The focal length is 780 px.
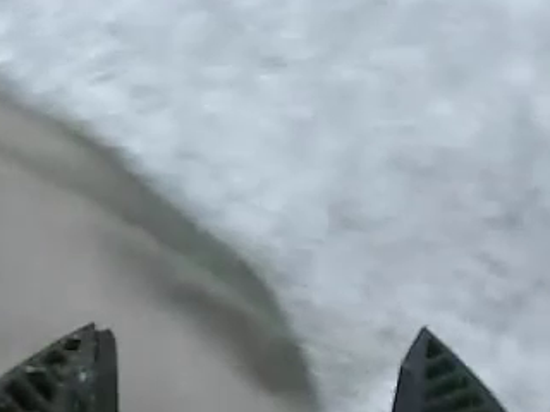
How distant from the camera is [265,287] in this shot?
21.6cm

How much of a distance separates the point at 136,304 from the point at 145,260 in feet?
0.043

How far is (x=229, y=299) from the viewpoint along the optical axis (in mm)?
214

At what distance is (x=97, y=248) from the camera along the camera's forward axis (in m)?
0.209

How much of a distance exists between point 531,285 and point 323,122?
73 millimetres

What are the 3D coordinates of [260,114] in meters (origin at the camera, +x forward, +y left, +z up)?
(0.205, 0.004, 0.024)

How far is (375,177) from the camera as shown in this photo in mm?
213

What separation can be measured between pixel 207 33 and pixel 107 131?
3.6cm

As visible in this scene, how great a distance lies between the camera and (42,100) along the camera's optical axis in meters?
0.201

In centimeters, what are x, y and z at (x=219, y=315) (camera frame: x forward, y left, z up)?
(21.4, 1.5, -3.0)

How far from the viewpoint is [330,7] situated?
0.664 feet

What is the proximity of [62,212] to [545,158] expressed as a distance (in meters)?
0.128

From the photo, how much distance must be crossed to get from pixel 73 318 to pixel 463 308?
0.354 ft

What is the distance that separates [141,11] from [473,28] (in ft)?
0.274

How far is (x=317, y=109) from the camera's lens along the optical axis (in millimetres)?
207

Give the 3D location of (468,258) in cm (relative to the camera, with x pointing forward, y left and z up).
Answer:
(22.0, -5.2, -1.4)

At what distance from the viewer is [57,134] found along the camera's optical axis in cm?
20.3

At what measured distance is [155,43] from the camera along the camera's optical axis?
199 millimetres
